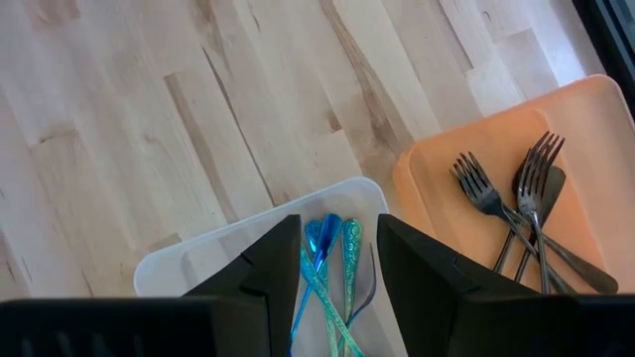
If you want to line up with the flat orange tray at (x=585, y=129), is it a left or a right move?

Right.

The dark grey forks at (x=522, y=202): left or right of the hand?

Right.

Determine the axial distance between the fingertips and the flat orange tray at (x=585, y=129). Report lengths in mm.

215 millimetres.

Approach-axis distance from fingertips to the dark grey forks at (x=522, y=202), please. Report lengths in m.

0.177 metres.

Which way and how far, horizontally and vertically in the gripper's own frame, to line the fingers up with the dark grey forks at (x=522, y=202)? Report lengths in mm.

182 millimetres right, 73 millimetres down.

